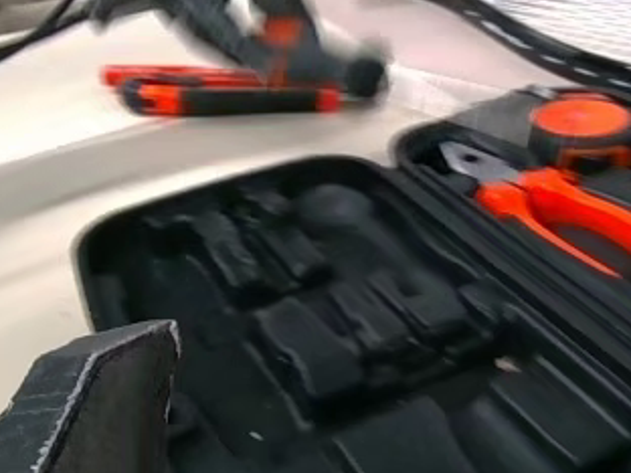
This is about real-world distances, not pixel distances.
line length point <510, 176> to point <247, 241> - 0.118 meters
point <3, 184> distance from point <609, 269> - 0.309 meters
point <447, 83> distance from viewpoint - 0.515 meters
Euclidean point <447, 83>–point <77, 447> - 0.474 meters
